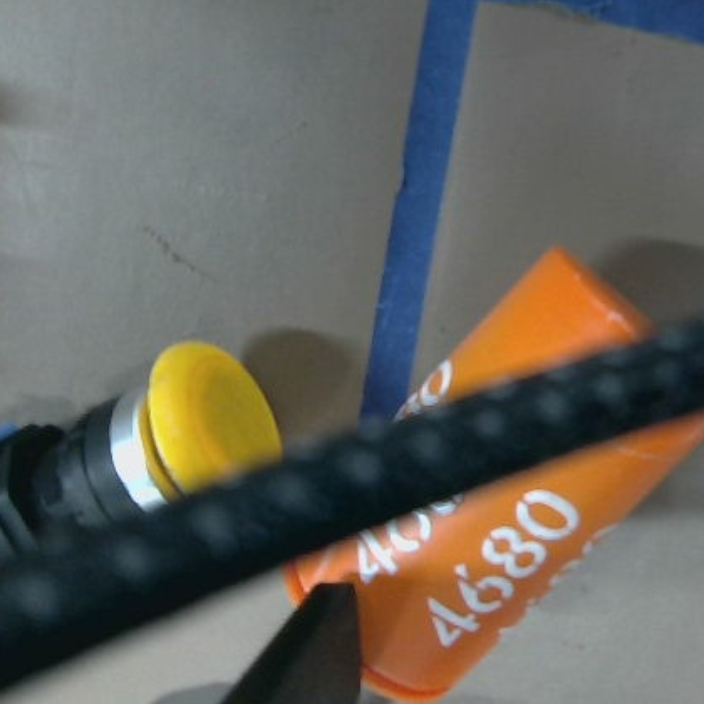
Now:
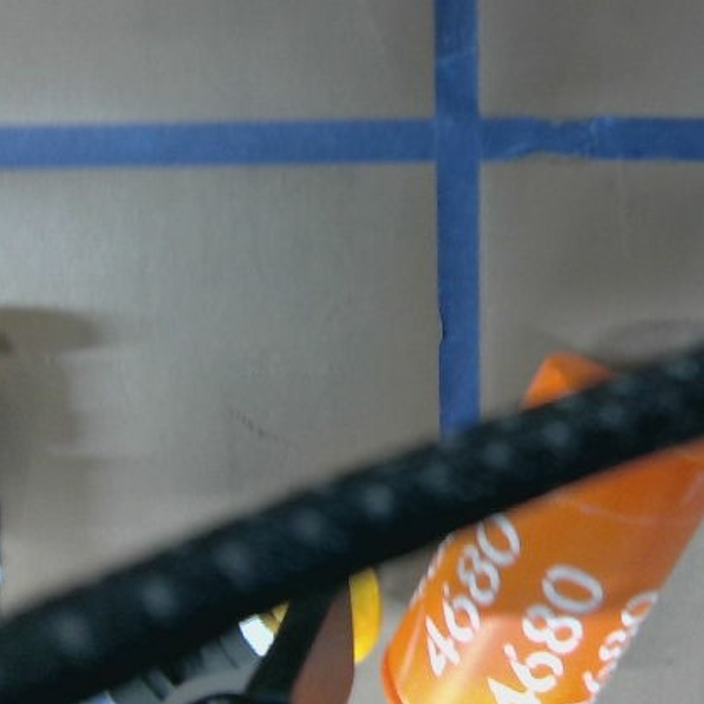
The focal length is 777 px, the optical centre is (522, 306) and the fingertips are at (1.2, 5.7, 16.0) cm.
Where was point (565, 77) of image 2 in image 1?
out of view
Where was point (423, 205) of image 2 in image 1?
[406, 35]
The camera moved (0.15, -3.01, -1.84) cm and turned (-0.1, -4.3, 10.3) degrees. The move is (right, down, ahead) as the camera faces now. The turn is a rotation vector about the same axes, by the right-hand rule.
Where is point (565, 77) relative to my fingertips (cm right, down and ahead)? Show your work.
In image 1: out of view, so can't triangulate
Depth by eye ≈ 18.1 cm
Right of the camera = (x − centre x) × depth ÷ focal length = (565 − 522) × 18.1 ÷ 777 = 1.0 cm
Down from the camera = (y − centre y) × depth ÷ focal length = (77 − 306) × 18.1 ÷ 777 = -5.3 cm
Offset = (right, down, depth) − fingertips = (1.0, -5.3, 18.1) − (1.2, 5.7, 16.0) = (-0.2, -11.0, 2.1) cm
Between the fingers? no
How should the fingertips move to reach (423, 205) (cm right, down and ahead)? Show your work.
In image 1: (406, 35)
Lens distortion: small
Corrected for the turn = (406, 35) rotated by (0.1, 4.3, -10.3) degrees = (419, 56)
Disparity in y = 56 − 205 = -149 px
Pixels from centre = 56 − 306 = -250 px
Depth = (focal length × move down − pixels from centre × move ahead) ÷ disparity = (777 × (-3.01) − (-250) × (-1.84)) ÷ (-149) = (-2338.77 − 460) ÷ (-149) = -2798.77 ÷ (-149) = 18.8 cm
Right of the camera = (x − centre x) × depth ÷ focal length = (423 − 522) × 18.8 ÷ 777 = -2.4 cm
Down from the camera = (y − centre y) × depth ÷ focal length = (205 − 306) × 18.8 ÷ 777 = -2.4 cm
Offset = (right, down, depth) − fingertips = (-2.4, -2.4, 18.8) − (1.2, 5.7, 16.0) = (-3.6, -8.1, 2.8) cm
Between the fingers? no
